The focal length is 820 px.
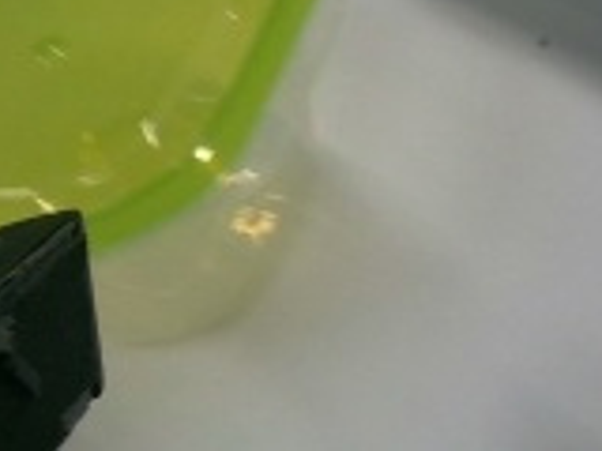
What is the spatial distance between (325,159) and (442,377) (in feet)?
0.217

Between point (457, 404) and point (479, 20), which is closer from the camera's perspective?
point (457, 404)

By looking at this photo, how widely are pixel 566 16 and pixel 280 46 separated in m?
0.098

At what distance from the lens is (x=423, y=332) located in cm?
17.6

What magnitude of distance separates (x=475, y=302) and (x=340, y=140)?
2.31 inches

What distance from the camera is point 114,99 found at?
157 mm

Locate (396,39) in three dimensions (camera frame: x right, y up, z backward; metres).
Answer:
(0.027, 0.052, -0.223)

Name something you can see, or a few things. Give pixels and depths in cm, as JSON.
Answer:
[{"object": "container", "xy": [43, 80], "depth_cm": 16.4}]

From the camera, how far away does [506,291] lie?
0.175 meters

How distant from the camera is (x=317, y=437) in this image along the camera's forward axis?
171 mm

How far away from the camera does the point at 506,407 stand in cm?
16.2

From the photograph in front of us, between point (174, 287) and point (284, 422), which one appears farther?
point (174, 287)

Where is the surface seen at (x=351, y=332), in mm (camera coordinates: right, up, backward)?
(12, -23, -181)

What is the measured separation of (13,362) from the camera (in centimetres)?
7.6

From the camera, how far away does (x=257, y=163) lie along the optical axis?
0.213 m

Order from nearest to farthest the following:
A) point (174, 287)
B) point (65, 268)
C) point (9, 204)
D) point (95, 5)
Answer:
point (65, 268), point (9, 204), point (95, 5), point (174, 287)

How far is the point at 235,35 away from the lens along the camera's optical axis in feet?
0.518

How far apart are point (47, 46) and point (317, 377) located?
0.286 ft
